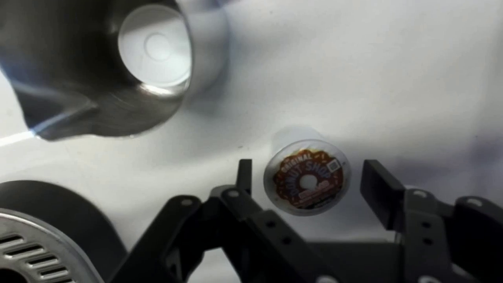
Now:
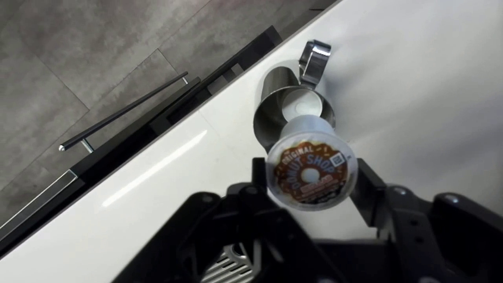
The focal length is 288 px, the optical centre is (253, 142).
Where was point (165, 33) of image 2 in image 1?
out of view
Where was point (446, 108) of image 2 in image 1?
[384, 139]
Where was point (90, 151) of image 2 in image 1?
out of view
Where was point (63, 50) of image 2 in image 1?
out of view
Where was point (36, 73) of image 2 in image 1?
out of view
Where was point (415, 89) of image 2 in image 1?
[355, 96]
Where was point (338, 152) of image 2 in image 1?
moved
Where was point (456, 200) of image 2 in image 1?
on the gripper
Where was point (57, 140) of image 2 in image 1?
out of view
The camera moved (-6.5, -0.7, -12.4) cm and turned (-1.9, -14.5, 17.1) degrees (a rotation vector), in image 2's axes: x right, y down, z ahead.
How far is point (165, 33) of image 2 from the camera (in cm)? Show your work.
Same point in image 1: out of view, so can't triangulate
Depth by eye ≈ 111.9 cm
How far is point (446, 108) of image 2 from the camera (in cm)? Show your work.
Same point in image 1: (384, 139)
Lens distortion: small
Corrected for the turn = (384, 139) rotated by (1.9, 14.5, -17.1) degrees = (475, 71)
Shift in y = 71 − 108 = -37 px
Pixels from centre = 71 − 142 = -71 px
Depth = (focal length × move down − pixels from centre × move ahead) / shift = (288 × (-0.7) − (-71) × (-12.4)) / (-37) = (-201.6 − 880.4) / (-37) = -1082 / (-37) = 29.2 cm
